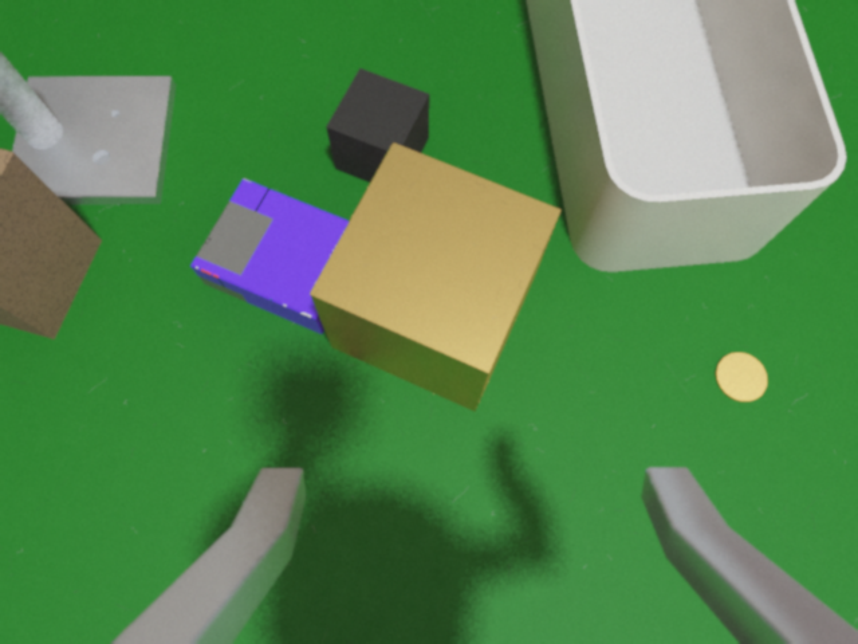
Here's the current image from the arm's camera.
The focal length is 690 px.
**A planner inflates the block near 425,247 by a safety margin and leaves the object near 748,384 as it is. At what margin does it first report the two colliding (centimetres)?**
9.6 cm

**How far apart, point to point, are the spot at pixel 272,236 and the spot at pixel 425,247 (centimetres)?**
8.9 cm

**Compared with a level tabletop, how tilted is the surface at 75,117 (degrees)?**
0°

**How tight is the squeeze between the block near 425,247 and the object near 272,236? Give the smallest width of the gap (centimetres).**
0.7 cm

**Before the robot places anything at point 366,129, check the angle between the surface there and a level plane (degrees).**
0°

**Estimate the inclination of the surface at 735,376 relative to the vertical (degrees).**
90°

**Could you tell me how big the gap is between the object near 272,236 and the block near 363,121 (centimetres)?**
3.4 cm

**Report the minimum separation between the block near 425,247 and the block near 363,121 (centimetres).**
1.5 cm

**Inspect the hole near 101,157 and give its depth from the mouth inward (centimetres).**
0.4 cm

